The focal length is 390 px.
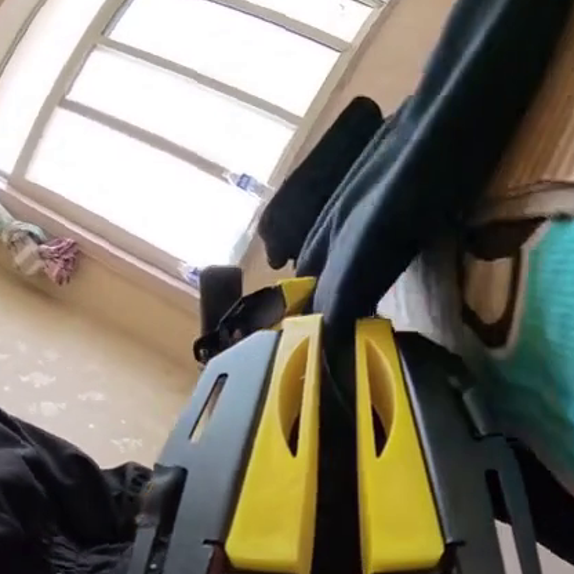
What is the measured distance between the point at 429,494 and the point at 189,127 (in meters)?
2.076

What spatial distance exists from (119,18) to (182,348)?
6.188 feet

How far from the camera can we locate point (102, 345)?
158.0 centimetres

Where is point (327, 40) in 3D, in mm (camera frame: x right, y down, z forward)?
(178, -1275, 1798)

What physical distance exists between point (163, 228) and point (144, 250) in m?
0.145

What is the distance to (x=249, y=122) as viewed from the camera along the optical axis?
6.121 feet

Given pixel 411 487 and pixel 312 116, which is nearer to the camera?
pixel 411 487

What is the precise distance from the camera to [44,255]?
1626mm

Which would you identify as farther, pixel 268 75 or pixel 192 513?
pixel 268 75

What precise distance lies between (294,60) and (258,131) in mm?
429

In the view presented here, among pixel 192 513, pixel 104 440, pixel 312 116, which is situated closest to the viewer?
pixel 192 513

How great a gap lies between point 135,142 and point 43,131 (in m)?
0.594

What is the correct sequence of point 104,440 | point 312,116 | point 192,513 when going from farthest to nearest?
1. point 312,116
2. point 104,440
3. point 192,513

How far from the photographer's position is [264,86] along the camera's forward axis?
6.050 ft

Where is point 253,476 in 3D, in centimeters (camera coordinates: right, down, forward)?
(-0.7, 3.7, 7.0)

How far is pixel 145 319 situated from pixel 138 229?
18.09 inches

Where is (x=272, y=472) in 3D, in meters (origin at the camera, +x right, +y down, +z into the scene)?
(-0.003, 0.036, 0.071)

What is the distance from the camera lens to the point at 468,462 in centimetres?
6.7

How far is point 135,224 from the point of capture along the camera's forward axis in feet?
6.266

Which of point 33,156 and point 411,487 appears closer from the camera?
point 411,487

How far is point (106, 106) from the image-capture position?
1887 mm

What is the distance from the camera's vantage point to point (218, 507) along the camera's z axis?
0.064 metres

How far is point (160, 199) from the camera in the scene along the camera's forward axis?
6.246 feet
